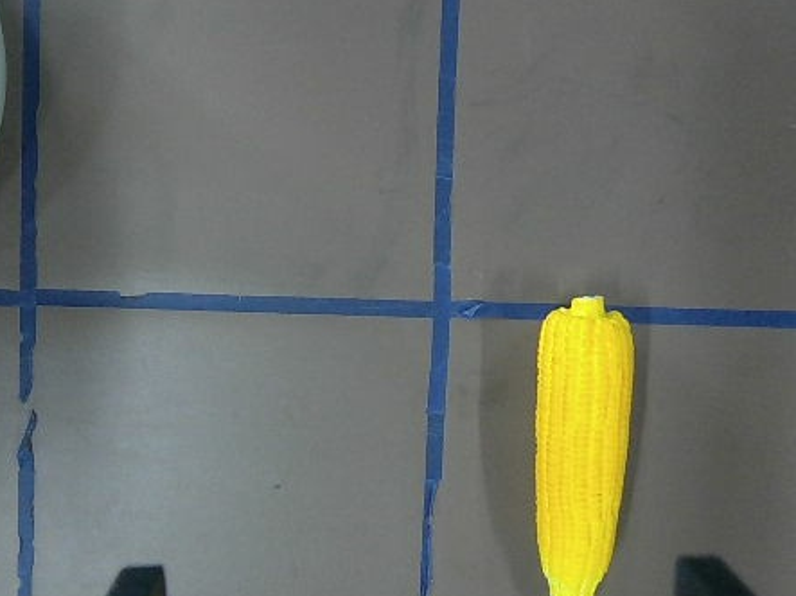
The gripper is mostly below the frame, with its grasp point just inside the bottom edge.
What's the camera's distance to the corn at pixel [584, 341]?
approx. 44.2 cm
